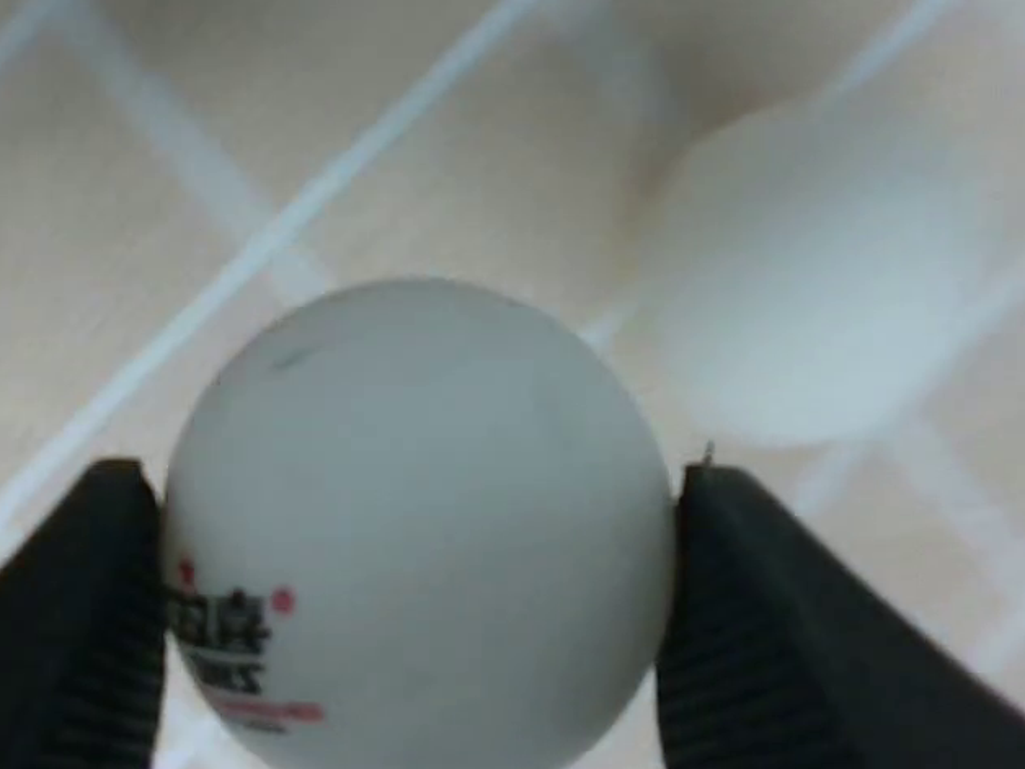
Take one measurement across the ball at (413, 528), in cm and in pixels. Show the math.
Actual size ≈ 3.7 cm
Opposite edges: (165, 528), (673, 528)
Apparent size = 673 - 165 = 508 px
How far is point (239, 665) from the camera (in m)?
0.101
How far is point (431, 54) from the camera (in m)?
0.182
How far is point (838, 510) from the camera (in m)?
0.202
